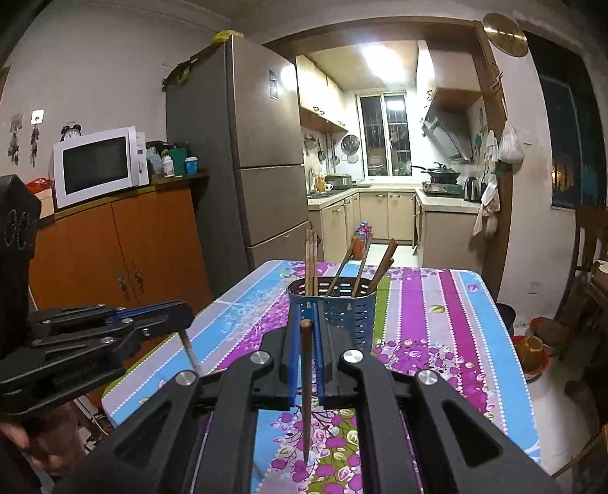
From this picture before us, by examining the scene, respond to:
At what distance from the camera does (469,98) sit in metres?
1.28

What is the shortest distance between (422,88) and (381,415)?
2.77 m

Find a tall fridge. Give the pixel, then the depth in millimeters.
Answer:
[262, 151], 1071 millimeters

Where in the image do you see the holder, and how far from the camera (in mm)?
(345, 311), 370 mm

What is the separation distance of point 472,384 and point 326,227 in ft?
5.98

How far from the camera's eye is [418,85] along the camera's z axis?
87.82 inches

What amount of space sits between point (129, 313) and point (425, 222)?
1778 millimetres

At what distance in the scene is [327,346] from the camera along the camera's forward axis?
0.284ft

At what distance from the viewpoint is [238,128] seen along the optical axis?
917 mm

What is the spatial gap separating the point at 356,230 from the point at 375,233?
48.6cm

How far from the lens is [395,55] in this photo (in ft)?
5.96

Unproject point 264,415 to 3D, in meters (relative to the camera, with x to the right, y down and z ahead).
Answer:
(-0.063, 0.261, 0.304)

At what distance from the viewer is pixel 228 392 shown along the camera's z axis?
0.06 meters

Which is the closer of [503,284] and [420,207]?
[503,284]

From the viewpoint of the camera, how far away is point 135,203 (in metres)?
0.76

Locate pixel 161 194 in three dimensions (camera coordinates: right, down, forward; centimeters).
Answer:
(-60.6, -22.4, 87.8)

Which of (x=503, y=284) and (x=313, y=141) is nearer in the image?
(x=503, y=284)

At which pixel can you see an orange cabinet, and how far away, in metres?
[122,249], 0.719 metres

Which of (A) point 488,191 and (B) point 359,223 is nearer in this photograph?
(A) point 488,191

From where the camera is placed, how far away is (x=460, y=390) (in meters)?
0.28

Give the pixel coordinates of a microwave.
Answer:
(96,167)
